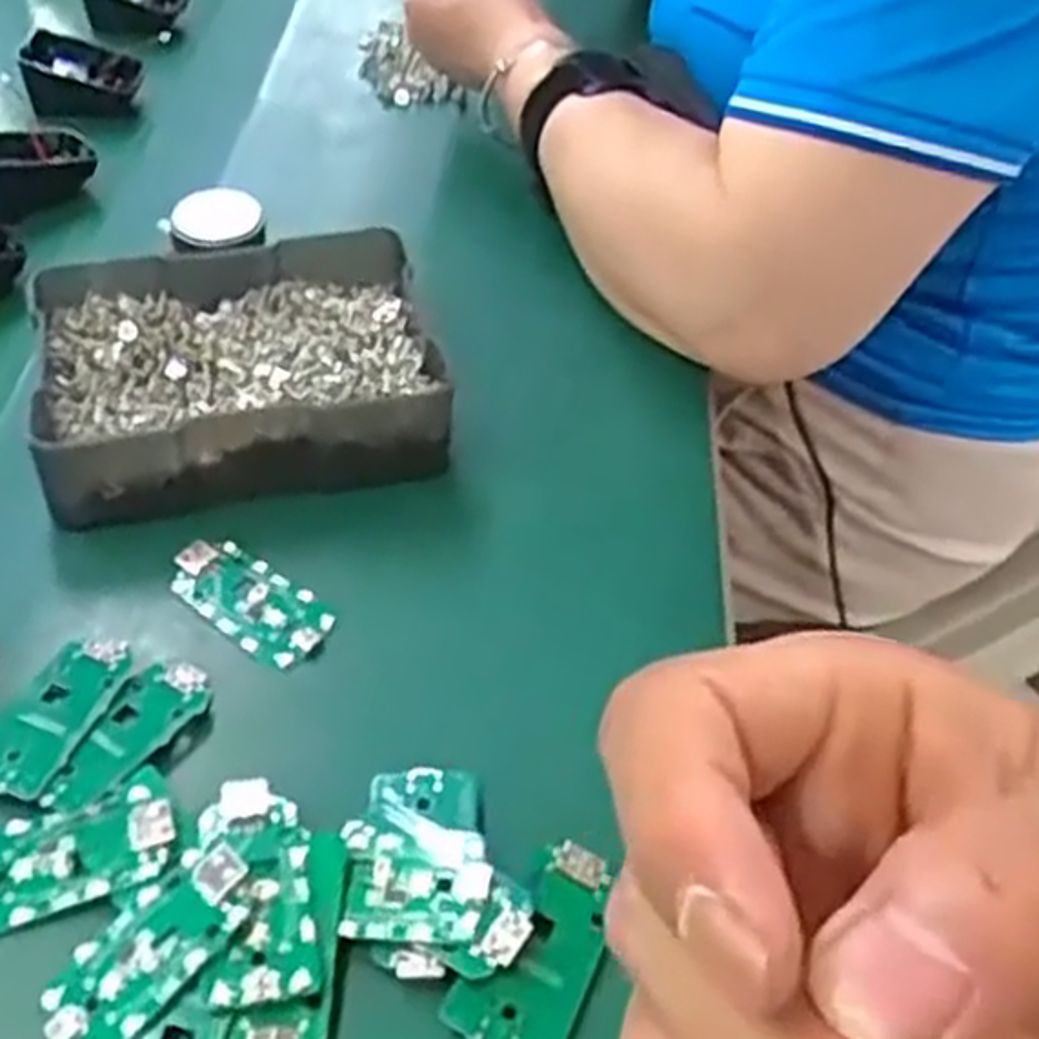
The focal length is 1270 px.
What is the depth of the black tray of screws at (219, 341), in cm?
53.0
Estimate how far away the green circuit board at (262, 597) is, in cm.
45.8
